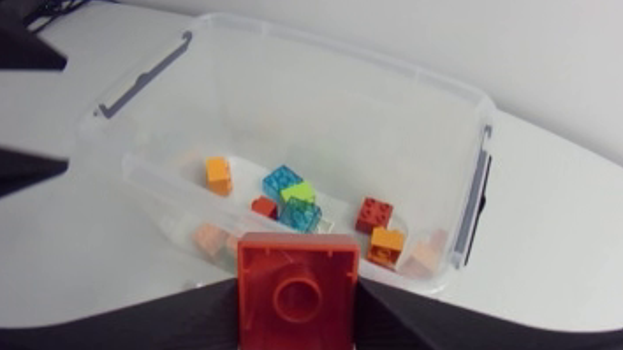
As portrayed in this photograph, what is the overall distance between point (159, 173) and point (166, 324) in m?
0.192

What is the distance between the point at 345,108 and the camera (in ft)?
1.172

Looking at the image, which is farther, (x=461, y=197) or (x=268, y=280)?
(x=461, y=197)

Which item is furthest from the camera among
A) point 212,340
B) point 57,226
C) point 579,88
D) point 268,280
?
point 579,88

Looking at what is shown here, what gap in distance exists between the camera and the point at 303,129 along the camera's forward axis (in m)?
0.395

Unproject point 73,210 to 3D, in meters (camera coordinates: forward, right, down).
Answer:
(0.418, -0.285, 0.041)

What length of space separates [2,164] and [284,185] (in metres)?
0.300

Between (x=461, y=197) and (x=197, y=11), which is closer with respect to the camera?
(x=461, y=197)

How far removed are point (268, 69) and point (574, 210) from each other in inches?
16.44

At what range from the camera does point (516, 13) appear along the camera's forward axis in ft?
1.482

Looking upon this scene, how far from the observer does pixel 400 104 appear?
329 millimetres

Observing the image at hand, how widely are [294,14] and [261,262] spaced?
1.937 feet

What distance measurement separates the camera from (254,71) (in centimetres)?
37.2

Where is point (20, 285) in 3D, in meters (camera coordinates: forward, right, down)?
(0.351, -0.327, 0.124)

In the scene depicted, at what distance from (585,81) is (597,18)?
10.2 cm

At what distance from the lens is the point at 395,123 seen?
1.129ft

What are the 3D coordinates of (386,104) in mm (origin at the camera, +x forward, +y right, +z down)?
(335, 64, -60)

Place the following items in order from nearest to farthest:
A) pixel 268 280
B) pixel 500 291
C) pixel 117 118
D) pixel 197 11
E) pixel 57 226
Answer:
pixel 268 280 < pixel 117 118 < pixel 500 291 < pixel 57 226 < pixel 197 11

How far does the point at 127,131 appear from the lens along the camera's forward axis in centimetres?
31.2

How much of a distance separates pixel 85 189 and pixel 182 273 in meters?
0.180

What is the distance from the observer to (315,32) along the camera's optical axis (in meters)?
0.622

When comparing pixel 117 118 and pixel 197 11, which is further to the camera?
pixel 197 11

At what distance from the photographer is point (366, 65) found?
0.322 m
